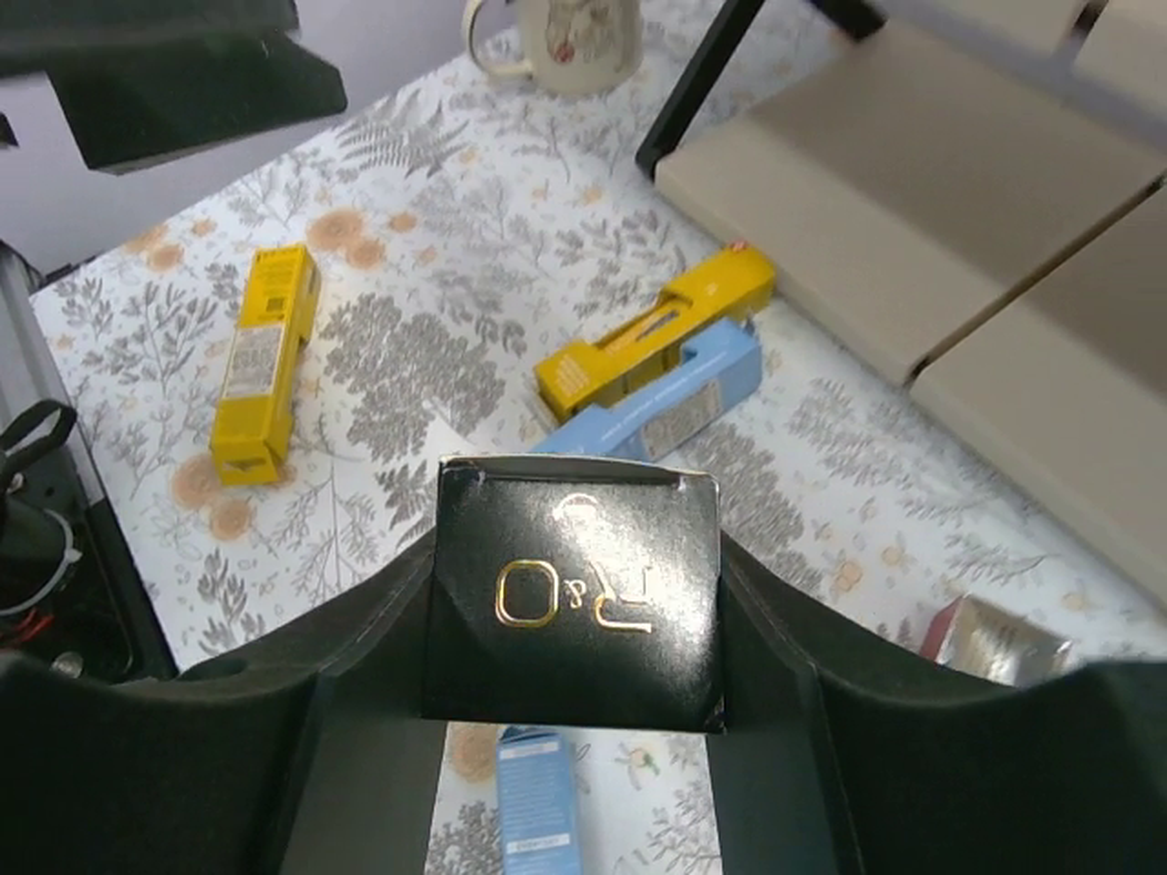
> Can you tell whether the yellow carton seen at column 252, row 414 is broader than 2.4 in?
no
